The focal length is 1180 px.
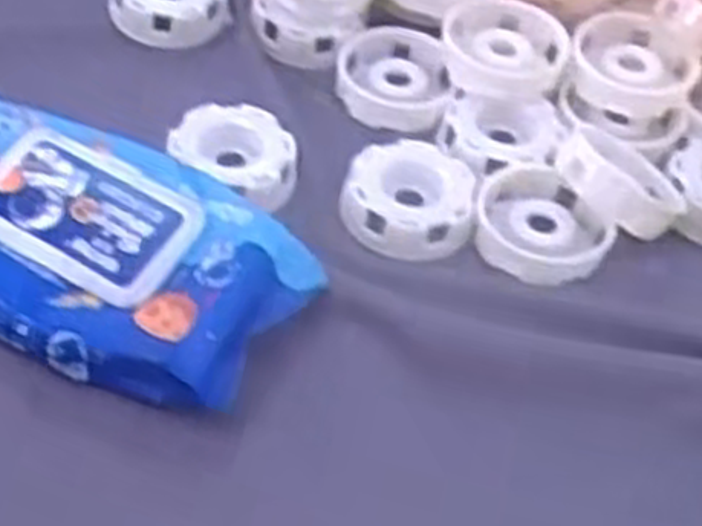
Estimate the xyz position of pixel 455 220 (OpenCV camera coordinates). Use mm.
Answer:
(47, -19, 555)

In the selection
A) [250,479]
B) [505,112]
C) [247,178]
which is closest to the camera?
[250,479]

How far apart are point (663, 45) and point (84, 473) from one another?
0.373m

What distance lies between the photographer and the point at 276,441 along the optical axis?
0.486 metres

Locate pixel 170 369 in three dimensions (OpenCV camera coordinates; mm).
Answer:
(-72, 42, 464)

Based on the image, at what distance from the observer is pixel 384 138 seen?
0.600 metres

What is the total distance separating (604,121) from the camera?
62.8 centimetres

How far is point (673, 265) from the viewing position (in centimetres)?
58.2

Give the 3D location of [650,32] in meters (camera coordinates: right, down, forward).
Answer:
(0.152, -0.117, 0.637)

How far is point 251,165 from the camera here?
566 millimetres

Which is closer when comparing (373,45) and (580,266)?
(580,266)

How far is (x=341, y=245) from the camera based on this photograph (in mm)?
564

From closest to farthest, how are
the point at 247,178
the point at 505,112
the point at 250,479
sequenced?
the point at 250,479
the point at 247,178
the point at 505,112

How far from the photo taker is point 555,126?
23.95 inches

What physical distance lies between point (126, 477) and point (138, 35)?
0.271 metres

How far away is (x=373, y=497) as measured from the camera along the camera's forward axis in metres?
0.477

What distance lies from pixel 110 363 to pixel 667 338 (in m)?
0.242

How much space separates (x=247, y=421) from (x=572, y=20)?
11.58 inches

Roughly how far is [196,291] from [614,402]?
18.0 cm

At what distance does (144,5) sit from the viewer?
24.81 inches

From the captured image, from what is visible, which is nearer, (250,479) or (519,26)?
(250,479)

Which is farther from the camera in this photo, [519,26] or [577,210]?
[519,26]

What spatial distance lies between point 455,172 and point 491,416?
13.8 centimetres
